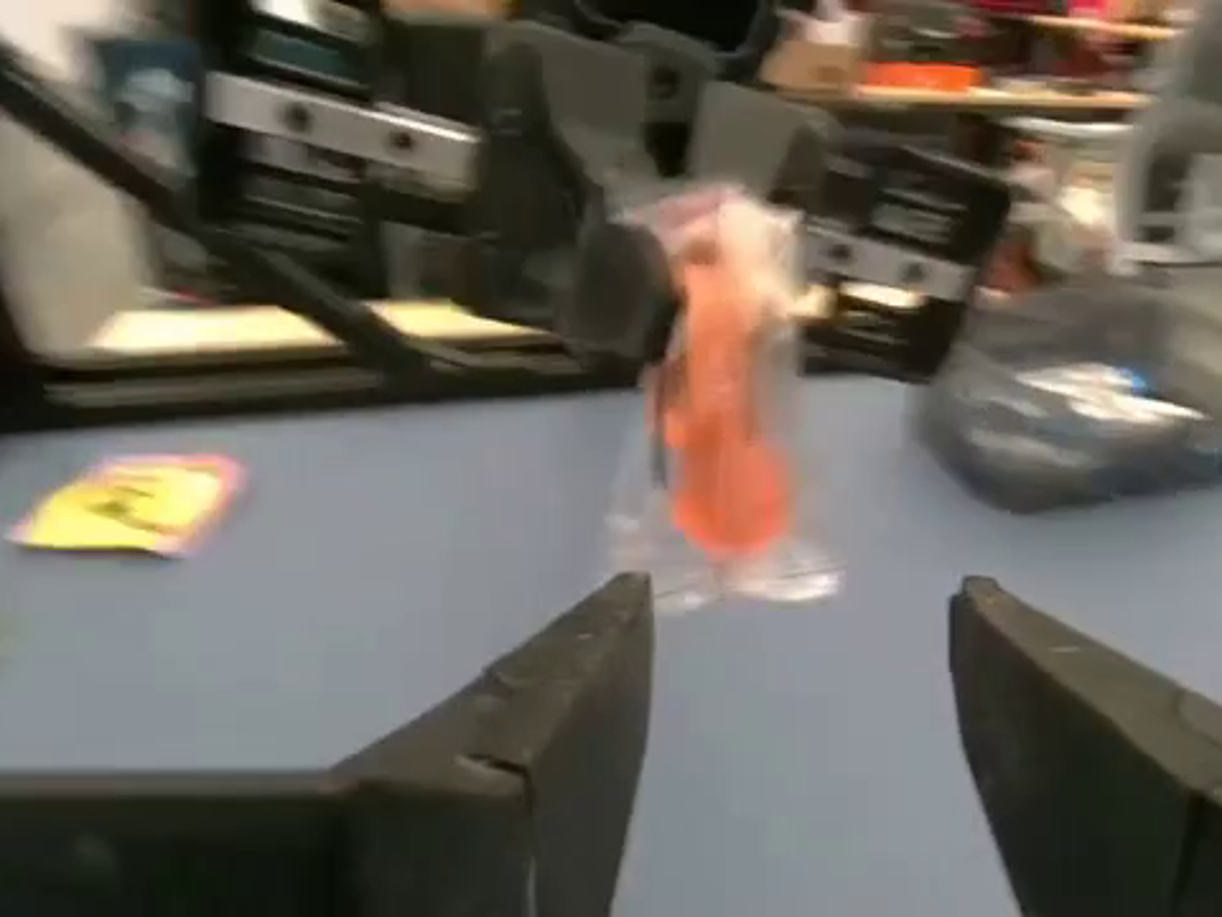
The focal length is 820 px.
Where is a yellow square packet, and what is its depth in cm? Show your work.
Location: (146, 505)
Edge pixels: (39, 505), (227, 505)
Size in the image = 227 − 39 = 188 px
Real size ≈ 9.0 cm
Depth = focal length × real size ÷ size in the image = 820 × 9.0 ÷ 188 = 39.3 cm
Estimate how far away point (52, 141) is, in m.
0.412
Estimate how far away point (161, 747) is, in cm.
29.8
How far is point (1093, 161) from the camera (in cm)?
216.7
